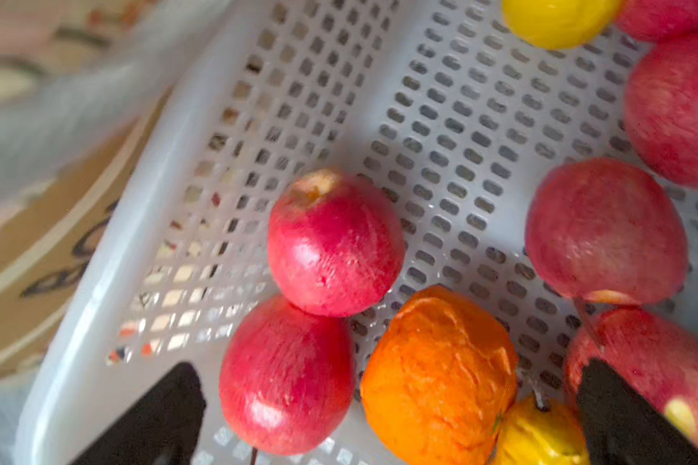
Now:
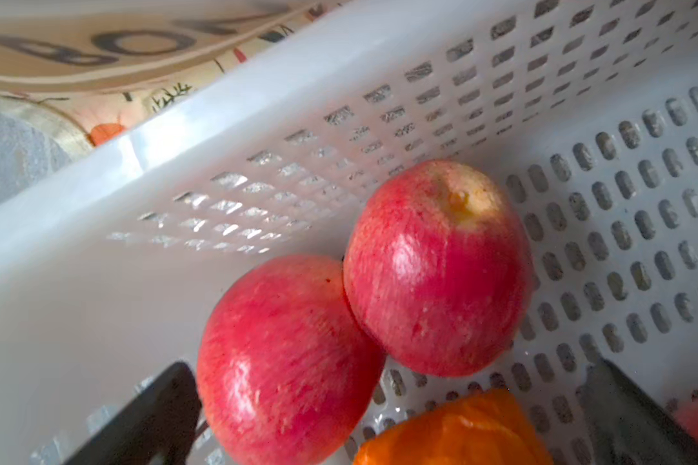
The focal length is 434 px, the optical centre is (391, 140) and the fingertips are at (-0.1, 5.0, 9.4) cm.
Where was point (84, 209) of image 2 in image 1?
[78, 350]
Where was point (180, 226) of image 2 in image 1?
[157, 328]
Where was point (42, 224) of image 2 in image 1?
[61, 376]
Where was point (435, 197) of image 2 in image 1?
[295, 201]
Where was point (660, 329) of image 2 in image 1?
[505, 177]
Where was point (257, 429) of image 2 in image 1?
[274, 416]
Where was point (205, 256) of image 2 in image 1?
[196, 349]
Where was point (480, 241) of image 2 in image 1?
[325, 204]
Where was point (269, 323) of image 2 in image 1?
[247, 350]
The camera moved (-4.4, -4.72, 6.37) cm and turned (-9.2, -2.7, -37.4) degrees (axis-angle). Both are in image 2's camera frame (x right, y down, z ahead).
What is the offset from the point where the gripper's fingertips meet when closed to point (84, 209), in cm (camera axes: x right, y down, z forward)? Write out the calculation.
Match in image 1: (78, 350)
Lens distortion: small, but non-square pixels can throw off triangulation
Estimated depth ≈ 9.3 cm
Right of the camera = (x − centre x) × depth / focal length = (84 − 391) × 9.3 / 434 = -6.6 cm
Down from the camera = (y − centre y) × depth / focal length = (209 − 140) × 9.3 / 434 = 1.5 cm
From the fingertips = (right, down, depth) − fingertips = (-6.6, 1.5, 9.3) − (-0.1, 5.0, 9.4) = (-6.5, -3.5, -0.1) cm
Between the fingers? no
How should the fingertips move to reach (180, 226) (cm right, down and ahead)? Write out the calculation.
Match in image 1: (157, 328)
Lens distortion: small
Corrected for the turn = (157, 328) rotated by (9.2, 2.7, 37.4) degrees = (146, 89)
Parallax in y = 89 − 226 = -137 px
Pixels from centre = 89 − 140 = -51 px
Depth = (focal length × move down − pixels from centre × move ahead) / parallax = (434 × (-4.72) − (-51) × 6.37) / (-137) = (-2048.48 − (-324.87)) / (-137) = -1723.61 / (-137) = 12.6 cm
Right of the camera ≈ -6.1 cm
Down from the camera ≈ 2.3 cm
From the fingertips = (right, down, depth) − fingertips = (-6.1, 2.3, 12.6) − (-0.1, 5.0, 9.4) = (-6.0, -2.7, 3.2) cm
Between the fingers? no
